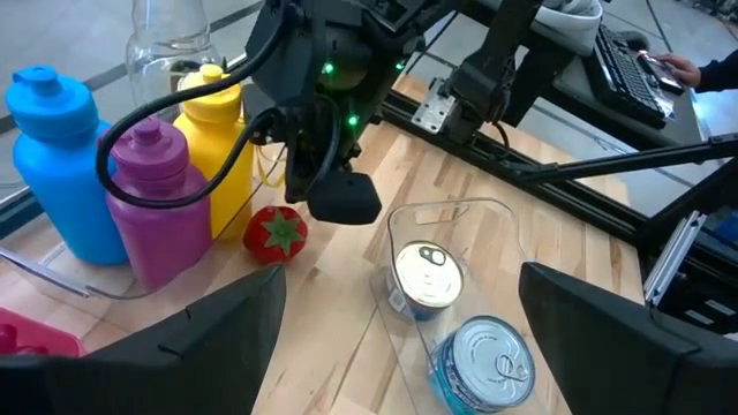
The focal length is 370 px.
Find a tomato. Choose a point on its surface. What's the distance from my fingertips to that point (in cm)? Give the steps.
Where the fingertips would meet: at (406, 276), depth ≈ 11.0 cm
Tomato: at (277, 234), depth ≈ 38.7 cm
Ahead = object depth - fingertip depth = 38.7 - 11.0 = 27.7 cm
Right of the fingertips ≈ -10.8 cm
Down from the fingertips ≈ 0.5 cm
Total distance = sqrt(ahead^2 + right^2 + down^2) = sqrt(27.7^2 + (-10.8)^2 + 0.5^2) = 29.7 cm
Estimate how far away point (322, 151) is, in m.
0.328
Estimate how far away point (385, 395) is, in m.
0.371
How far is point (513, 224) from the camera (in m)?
0.584
